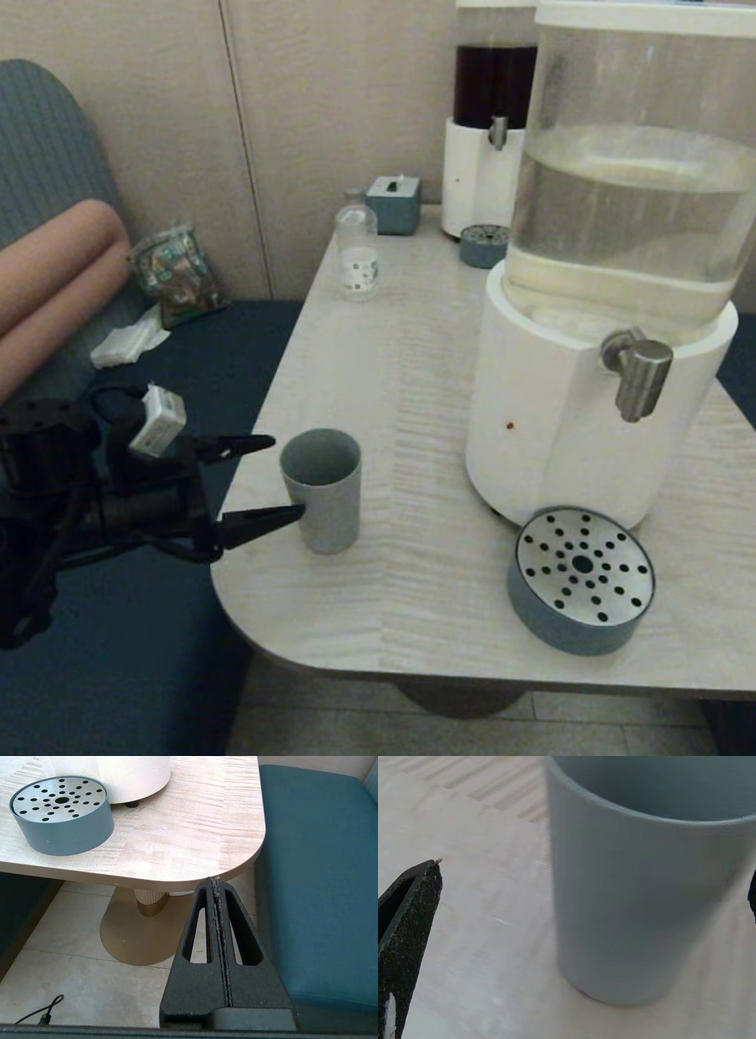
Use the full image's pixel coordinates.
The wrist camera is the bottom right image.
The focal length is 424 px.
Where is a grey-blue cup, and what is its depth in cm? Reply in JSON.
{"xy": [654, 848], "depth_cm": 11.5}
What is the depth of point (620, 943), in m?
0.155
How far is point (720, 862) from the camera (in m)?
0.121
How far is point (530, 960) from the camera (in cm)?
21.1
